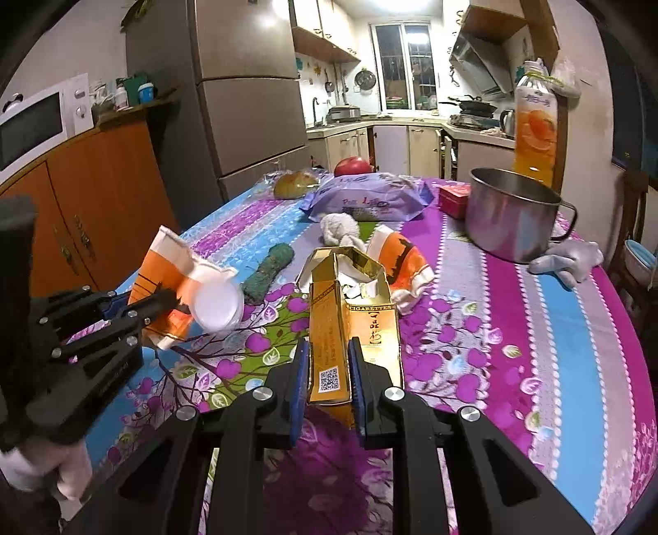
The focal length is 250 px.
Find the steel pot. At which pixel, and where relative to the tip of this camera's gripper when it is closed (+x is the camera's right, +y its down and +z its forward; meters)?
(510, 218), offset (0.203, -0.106, 0.095)

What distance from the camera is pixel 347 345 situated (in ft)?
0.362

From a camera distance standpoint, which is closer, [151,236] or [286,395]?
[286,395]

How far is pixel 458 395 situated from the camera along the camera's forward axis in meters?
0.143

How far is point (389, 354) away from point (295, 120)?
1.114 m

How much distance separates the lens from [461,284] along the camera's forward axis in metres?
0.227

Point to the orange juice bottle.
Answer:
(535,132)

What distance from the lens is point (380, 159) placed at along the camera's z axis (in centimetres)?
262.2

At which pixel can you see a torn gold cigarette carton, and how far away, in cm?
[354, 313], 13.8 cm

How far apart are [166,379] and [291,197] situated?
1.274 ft

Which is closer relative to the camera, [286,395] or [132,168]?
[286,395]

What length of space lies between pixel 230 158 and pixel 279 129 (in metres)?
0.284

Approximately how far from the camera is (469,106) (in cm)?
140.7

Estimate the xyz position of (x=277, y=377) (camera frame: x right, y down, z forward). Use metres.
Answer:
(-0.020, 0.037, 0.091)

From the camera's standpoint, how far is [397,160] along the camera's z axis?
254.8 cm

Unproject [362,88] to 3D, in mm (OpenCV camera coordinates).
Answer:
(405, -2387, 2449)

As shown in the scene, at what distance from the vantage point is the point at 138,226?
0.676m

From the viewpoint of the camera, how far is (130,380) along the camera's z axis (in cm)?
17.8

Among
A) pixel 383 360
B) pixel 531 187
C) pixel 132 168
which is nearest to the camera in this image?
pixel 383 360

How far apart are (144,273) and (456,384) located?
233 mm
